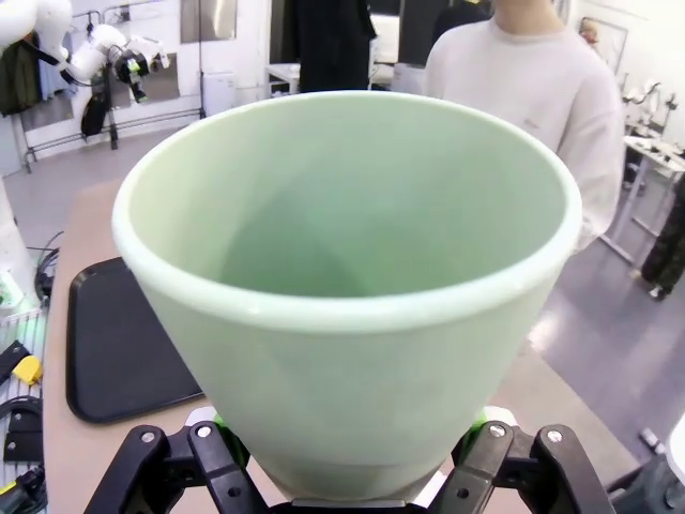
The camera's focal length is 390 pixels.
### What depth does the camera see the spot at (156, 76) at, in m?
3.302

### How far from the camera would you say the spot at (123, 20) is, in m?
2.768

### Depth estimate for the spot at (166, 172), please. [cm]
8.1

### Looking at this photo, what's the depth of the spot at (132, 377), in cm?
45.0

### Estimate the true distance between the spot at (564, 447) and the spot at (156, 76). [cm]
425.3

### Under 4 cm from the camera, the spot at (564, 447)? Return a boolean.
False

